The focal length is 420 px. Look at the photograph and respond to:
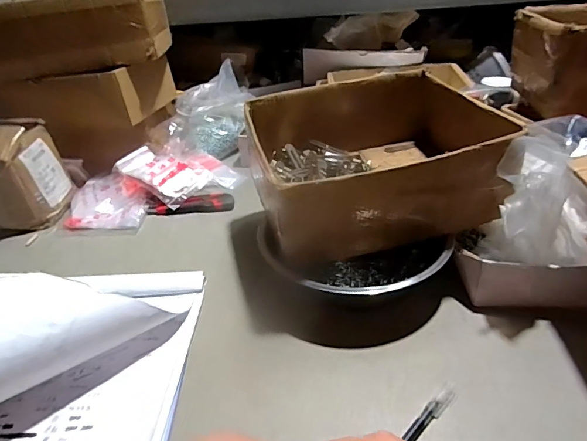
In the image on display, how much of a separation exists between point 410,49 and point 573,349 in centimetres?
69.2

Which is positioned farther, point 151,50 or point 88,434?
point 151,50

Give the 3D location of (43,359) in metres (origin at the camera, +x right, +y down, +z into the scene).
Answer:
(-0.236, 0.131, 0.399)

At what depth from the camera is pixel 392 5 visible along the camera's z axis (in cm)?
91.2

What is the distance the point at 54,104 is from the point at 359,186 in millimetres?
613

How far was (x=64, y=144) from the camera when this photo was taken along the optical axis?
78.9cm

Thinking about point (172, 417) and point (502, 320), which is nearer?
point (172, 417)

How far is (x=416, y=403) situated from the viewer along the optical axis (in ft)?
1.36

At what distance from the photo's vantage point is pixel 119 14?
0.70 m

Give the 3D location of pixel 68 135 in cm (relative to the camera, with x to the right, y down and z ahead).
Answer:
(-41.6, -15.7, 78.3)

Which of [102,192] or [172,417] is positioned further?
[102,192]

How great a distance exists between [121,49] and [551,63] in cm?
67.6

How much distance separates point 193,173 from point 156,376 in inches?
15.85

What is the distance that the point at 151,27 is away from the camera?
735 millimetres

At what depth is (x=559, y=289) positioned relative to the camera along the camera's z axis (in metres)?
0.49

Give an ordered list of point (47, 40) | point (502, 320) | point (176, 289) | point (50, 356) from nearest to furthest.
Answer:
1. point (50, 356)
2. point (502, 320)
3. point (176, 289)
4. point (47, 40)

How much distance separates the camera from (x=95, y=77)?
0.72 metres

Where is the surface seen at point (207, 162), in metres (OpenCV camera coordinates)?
(-0.172, -0.116, 0.846)

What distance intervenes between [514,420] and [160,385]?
0.35 meters

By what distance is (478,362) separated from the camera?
45.2cm

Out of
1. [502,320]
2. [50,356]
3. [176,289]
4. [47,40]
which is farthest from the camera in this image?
[47,40]

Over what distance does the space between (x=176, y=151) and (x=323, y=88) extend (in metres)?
0.36

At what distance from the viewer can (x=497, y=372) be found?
44.0 cm
